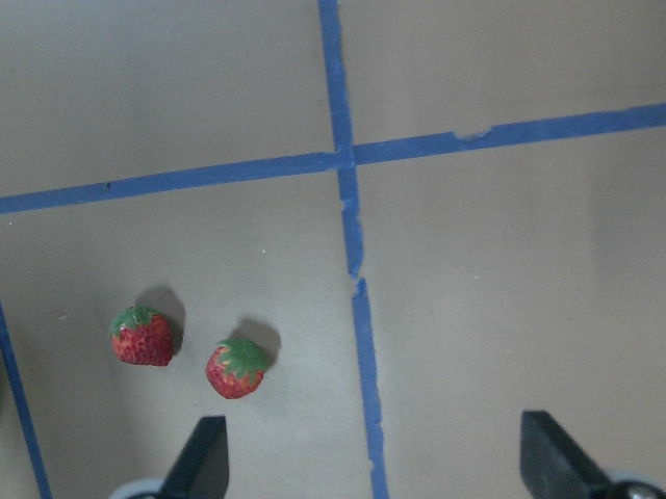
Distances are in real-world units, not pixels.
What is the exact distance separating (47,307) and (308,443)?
183mm

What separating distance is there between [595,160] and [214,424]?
0.652ft

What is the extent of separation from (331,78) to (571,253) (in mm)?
145

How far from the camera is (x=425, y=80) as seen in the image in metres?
0.23

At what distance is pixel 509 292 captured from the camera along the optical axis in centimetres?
24.2

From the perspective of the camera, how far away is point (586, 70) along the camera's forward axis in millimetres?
215

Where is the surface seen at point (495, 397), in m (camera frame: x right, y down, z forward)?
(0.085, 0.077, 0.254)

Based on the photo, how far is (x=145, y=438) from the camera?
30.5cm

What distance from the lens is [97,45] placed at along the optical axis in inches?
10.23

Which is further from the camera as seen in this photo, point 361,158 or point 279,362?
point 279,362

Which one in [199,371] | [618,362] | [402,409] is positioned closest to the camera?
[618,362]

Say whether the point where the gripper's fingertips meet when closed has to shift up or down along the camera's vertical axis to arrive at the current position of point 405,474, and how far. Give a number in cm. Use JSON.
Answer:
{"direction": "down", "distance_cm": 6.9}

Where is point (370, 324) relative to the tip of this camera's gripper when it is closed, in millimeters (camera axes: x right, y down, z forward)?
(8, -18, 99)

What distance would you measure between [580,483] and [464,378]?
0.15 metres

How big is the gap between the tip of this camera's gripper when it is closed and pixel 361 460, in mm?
132

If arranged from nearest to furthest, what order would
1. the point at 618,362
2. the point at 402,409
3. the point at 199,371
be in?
the point at 618,362, the point at 402,409, the point at 199,371

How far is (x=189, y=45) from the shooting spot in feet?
0.82

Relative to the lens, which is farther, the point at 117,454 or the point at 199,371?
the point at 117,454

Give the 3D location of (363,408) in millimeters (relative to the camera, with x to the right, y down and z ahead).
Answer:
(17, 88, 270)

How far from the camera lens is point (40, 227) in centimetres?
29.1

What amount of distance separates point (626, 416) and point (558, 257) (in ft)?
0.29

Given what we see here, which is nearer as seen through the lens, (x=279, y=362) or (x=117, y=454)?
(x=279, y=362)

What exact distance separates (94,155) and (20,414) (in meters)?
0.19

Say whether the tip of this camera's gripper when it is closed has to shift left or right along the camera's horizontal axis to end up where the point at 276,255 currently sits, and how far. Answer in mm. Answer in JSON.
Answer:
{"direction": "left", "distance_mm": 44}

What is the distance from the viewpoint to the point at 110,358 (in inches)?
11.78

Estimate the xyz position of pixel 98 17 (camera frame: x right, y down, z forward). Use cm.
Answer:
(-12.6, -12.6, 25.7)

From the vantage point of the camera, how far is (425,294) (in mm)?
251
